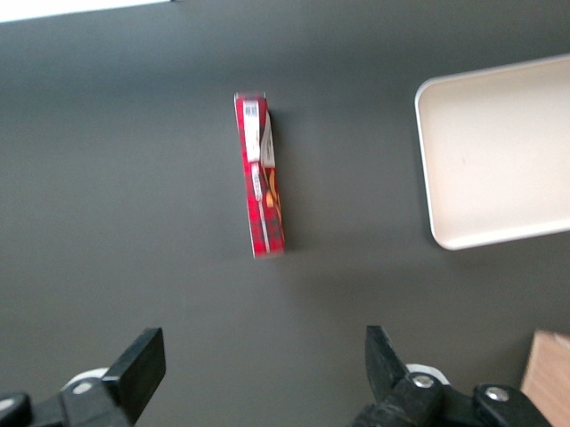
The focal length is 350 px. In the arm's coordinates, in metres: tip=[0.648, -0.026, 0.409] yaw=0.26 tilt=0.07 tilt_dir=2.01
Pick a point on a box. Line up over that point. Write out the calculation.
Box: at (259, 173)
Going straight down, the gripper lands at: (280, 235)
Error right in the picture ≈ -0.025 m
Error up in the picture ≈ 0.082 m
Picture right, in the arm's axes = (cos(yaw), sin(yaw)) = (cos(0.26), sin(0.26)) = (0.966, 0.257)
Picture up, in the arm's axes = (-sin(yaw), cos(yaw)) = (-0.257, 0.966)
Move = error right × picture right + error up × picture up = -0.025 × (0.966, 0.257) + 0.082 × (-0.257, 0.966) = (-0.045, 0.073) m
New position = tip + move = (0.648, -0.026) + (-0.045, 0.073) = (0.603, 0.047) m
Length of the move = √((-0.045)² + 0.073²) = 0.086 m
Lined up before moving (within 0.02 m)? 0.086 ≥ 0.02, so no
